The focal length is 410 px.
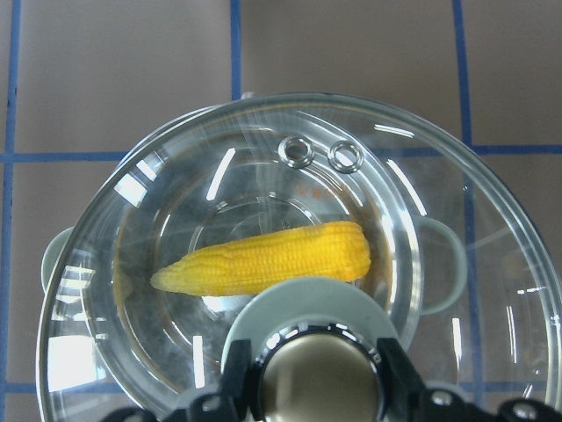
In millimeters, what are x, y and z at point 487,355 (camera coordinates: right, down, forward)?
(199, 146, 400)

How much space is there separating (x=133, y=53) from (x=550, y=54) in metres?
0.45

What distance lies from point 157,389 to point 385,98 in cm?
34.6

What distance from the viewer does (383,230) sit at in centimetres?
23.7

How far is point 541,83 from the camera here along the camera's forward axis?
42.5 cm

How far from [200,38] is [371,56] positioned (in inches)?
7.23

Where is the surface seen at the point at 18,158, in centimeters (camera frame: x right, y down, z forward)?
(-28.5, -5.3, 43.1)

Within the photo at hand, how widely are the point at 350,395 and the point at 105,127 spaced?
39.6cm

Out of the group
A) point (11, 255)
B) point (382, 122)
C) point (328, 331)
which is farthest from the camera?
point (11, 255)

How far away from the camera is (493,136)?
1.385 ft

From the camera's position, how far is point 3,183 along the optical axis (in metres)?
0.43

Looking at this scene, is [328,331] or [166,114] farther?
[166,114]

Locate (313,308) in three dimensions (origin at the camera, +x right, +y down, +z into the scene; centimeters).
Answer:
(1.0, 3.8, 15.5)

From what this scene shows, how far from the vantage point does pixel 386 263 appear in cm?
24.4

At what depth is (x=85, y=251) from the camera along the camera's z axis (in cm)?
20.4

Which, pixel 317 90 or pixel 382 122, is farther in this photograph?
pixel 317 90

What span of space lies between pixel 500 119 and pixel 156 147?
36.8 cm

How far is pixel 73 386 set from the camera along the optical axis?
0.643 ft

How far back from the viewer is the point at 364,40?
0.43 m

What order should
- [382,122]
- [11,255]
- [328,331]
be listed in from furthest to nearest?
1. [11,255]
2. [382,122]
3. [328,331]

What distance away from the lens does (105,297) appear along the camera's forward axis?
8.32 inches

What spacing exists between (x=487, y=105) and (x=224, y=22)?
29.3cm

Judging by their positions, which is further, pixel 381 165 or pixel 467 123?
pixel 467 123
